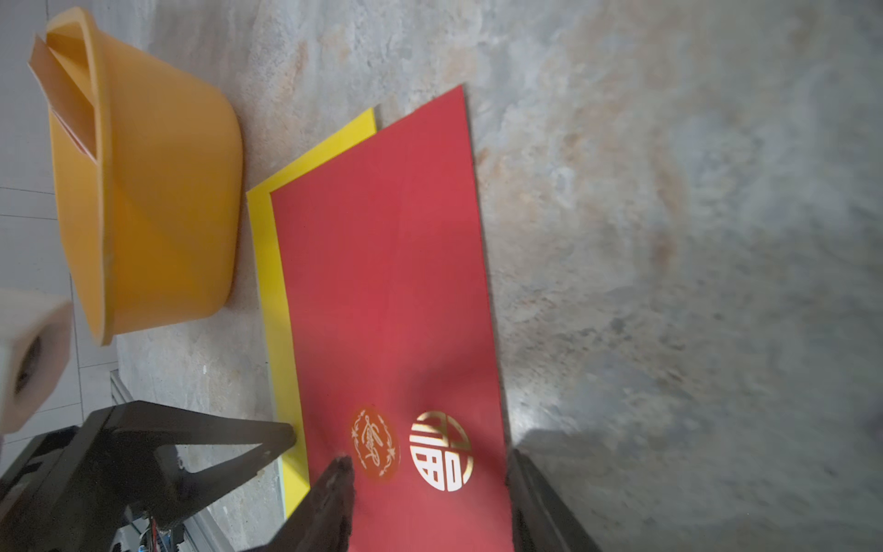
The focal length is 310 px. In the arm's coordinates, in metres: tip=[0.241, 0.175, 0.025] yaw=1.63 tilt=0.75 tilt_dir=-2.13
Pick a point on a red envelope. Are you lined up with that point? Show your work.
Red envelope: at (378, 223)
Where the gripper would land if lowered straight down: (459, 444)
Error right in the image ≈ -0.039 m
Error up in the image ≈ 0.074 m
Image right, in the arm's axes = (cos(yaw), sin(yaw)) = (cos(1.63), sin(1.63)) = (-0.059, 0.998)
Image up, in the arm's axes = (-sin(yaw), cos(yaw)) = (-0.998, -0.059)
Move = error right × image right + error up × image up = -0.039 × (-0.059, 0.998) + 0.074 × (-0.998, -0.059) = (-0.072, -0.043) m
Goal = tip + move = (0.241, 0.175) + (-0.072, -0.043) = (0.169, 0.132) m
Length of the move = √((-0.072)² + (-0.043)²) = 0.084 m
Lined up (within 0.02 m)? 0.084 ≥ 0.02, so no
